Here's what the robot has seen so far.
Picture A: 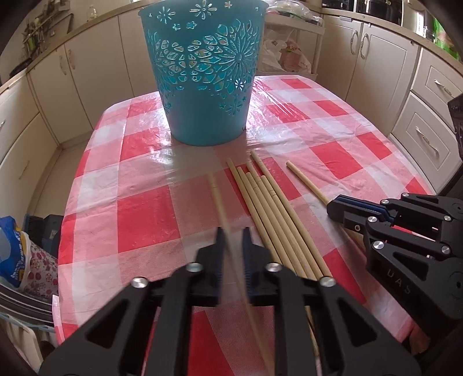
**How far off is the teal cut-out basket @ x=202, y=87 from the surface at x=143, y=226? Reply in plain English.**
The teal cut-out basket @ x=202, y=87 lies at a distance from the surface at x=143, y=226 of about 12.9 centimeters.

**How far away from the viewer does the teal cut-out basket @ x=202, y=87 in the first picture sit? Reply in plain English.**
The teal cut-out basket @ x=202, y=87 in the first picture appears at a camera distance of 13.7 centimeters.

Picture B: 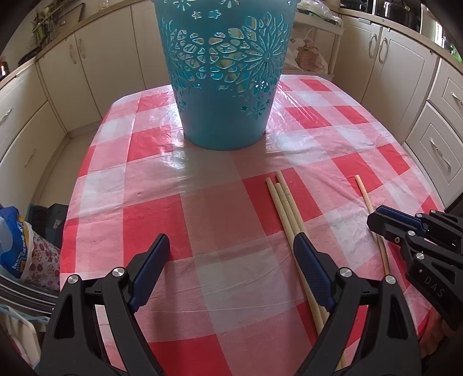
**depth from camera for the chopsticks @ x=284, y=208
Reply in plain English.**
From where the picture was taken, the chopsticks @ x=284, y=208 are about 14.1 centimeters away.

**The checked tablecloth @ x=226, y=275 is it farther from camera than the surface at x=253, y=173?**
no

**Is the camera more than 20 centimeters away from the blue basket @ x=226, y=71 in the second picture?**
no

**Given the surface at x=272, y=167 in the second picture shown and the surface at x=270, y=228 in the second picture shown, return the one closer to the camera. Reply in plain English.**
In the depth comparison of the surface at x=272, y=167 in the second picture shown and the surface at x=270, y=228 in the second picture shown, the closer one is the surface at x=270, y=228 in the second picture shown.

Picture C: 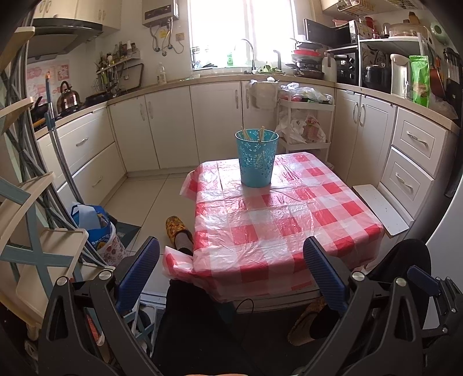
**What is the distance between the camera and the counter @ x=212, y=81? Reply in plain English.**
The counter @ x=212, y=81 appears at a camera distance of 111.0 centimeters.

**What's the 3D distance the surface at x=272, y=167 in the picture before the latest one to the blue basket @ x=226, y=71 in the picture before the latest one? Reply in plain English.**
The vector from the surface at x=272, y=167 in the picture before the latest one to the blue basket @ x=226, y=71 in the picture before the latest one has a length of 9.9 centimeters.

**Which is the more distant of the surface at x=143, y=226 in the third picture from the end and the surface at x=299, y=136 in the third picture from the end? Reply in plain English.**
Of the surface at x=143, y=226 in the third picture from the end and the surface at x=299, y=136 in the third picture from the end, the more remote from the camera is the surface at x=299, y=136 in the third picture from the end.

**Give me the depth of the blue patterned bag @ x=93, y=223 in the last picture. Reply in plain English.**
The estimated depth of the blue patterned bag @ x=93, y=223 in the last picture from the camera is 58.4 centimeters.

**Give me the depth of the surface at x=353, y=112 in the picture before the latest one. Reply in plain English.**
The surface at x=353, y=112 in the picture before the latest one is at a depth of 25.4 centimeters.

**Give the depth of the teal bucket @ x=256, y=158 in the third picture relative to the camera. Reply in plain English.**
The teal bucket @ x=256, y=158 in the third picture appears at a camera distance of 50.3 centimeters.

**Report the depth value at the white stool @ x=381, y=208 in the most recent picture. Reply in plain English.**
Along the camera's viewing axis, the white stool @ x=381, y=208 in the most recent picture is 64.4 centimeters out.

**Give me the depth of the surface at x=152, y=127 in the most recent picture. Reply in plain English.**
From the lens, the surface at x=152, y=127 in the most recent picture is about 129.8 centimeters away.

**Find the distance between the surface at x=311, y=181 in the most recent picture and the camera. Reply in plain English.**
The distance from the camera to the surface at x=311, y=181 in the most recent picture is 57.7 centimeters.

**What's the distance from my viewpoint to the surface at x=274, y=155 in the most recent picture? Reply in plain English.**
The picture puts the surface at x=274, y=155 in the most recent picture at a depth of 52.3 centimeters.

